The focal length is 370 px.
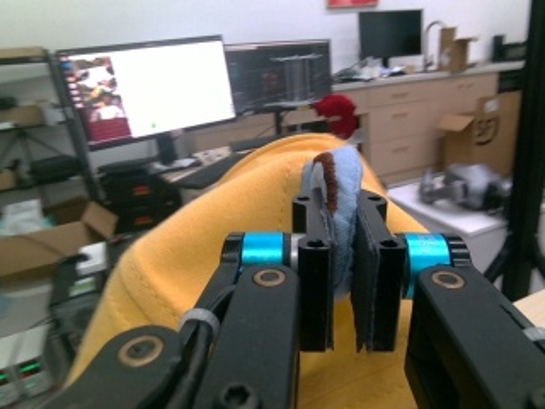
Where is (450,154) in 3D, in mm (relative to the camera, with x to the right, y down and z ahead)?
(1454, -411, 2904)

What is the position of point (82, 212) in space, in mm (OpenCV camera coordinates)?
(-1184, 47, 2390)

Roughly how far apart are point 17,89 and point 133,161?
0.862 m

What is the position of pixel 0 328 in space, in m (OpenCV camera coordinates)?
(-1.237, 0.564, 1.768)

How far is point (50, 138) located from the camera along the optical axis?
106.17 inches

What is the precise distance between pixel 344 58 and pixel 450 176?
1.405m

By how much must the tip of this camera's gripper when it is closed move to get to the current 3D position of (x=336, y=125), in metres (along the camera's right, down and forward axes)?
(0.270, -0.362, 1.525)

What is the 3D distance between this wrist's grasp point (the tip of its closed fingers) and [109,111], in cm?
153.4

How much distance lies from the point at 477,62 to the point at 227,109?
2912 millimetres

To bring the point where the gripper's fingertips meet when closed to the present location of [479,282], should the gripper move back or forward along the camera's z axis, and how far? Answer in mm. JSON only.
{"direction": "back", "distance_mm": 43}

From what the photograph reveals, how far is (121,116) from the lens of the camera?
1479 millimetres

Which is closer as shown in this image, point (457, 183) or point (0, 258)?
point (0, 258)

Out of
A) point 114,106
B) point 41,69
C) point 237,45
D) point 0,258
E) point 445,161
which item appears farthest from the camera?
point 445,161

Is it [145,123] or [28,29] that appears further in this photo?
[28,29]

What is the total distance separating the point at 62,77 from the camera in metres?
1.361

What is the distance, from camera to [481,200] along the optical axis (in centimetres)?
224.1

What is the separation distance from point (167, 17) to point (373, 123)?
5.494 ft

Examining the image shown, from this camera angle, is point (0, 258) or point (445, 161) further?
point (445, 161)

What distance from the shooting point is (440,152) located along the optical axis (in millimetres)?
3077

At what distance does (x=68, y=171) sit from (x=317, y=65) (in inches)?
70.75

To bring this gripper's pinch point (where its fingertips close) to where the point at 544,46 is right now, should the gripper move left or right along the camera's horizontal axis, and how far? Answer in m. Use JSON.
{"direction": "right", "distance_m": 0.817}

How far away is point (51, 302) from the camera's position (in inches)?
49.93

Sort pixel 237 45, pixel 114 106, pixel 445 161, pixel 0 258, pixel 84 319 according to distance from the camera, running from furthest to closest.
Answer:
1. pixel 445 161
2. pixel 0 258
3. pixel 237 45
4. pixel 114 106
5. pixel 84 319

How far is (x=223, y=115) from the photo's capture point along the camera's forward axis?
1.651 m

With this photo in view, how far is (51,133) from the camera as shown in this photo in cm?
269.0

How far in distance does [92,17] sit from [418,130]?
250.4 cm

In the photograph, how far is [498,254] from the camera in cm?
133.1
